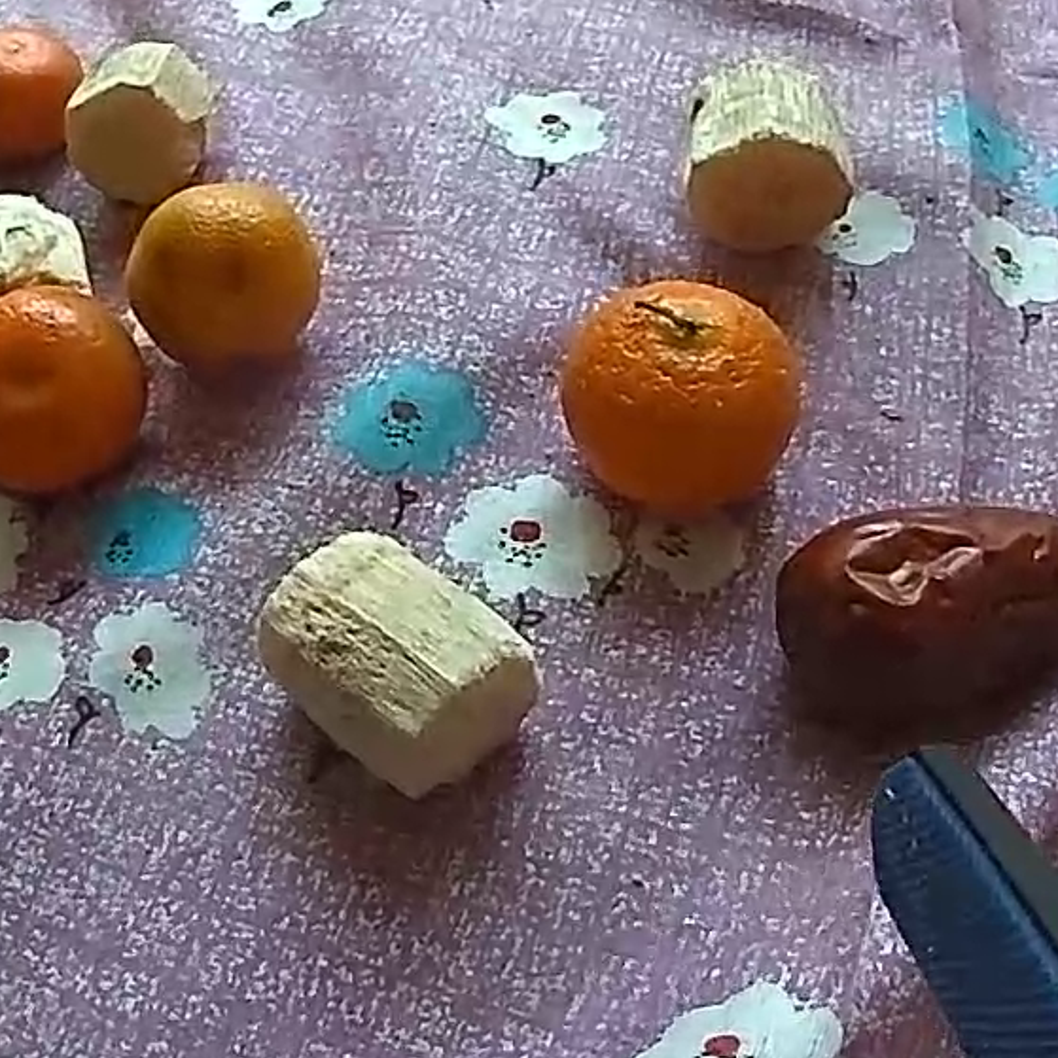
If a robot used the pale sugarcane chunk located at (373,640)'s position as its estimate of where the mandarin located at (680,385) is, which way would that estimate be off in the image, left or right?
left

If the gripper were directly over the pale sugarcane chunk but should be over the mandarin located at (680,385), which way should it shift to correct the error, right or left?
right

